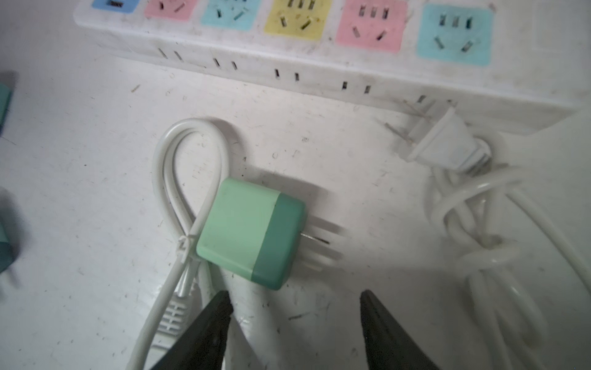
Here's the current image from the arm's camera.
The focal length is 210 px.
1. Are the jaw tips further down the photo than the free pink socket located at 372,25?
Yes
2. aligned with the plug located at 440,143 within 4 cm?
No
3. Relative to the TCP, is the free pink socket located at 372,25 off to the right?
Yes
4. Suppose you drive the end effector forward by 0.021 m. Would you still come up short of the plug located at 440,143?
Yes
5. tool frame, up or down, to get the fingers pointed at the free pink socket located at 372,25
Up
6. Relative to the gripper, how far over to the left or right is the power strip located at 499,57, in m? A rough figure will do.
Right: 0.10 m
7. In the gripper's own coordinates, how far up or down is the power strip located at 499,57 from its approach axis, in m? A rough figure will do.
Up: 0.09 m
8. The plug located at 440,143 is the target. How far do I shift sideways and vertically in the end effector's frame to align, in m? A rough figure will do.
Right: 0.07 m, up: 0.06 m
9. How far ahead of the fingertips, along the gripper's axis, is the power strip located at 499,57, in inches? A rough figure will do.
2 in
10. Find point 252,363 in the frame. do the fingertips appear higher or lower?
Higher
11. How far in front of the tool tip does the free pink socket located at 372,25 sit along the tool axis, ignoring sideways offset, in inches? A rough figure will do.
3 in
